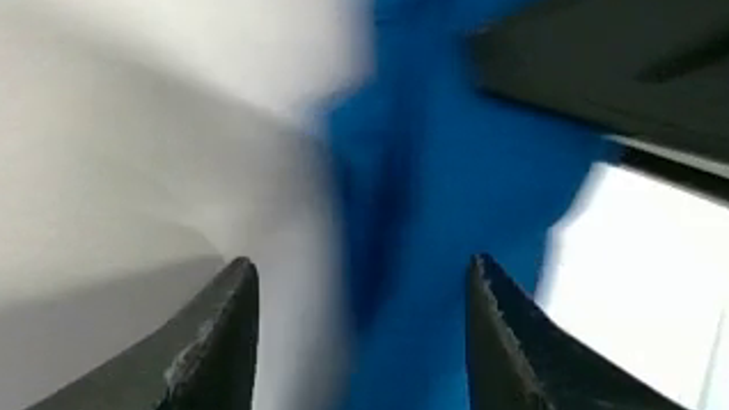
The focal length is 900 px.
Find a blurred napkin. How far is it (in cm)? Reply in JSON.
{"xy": [441, 154], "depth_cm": 16.7}
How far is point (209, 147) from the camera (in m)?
0.143
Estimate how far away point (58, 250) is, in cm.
12.5
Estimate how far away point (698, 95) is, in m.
0.150
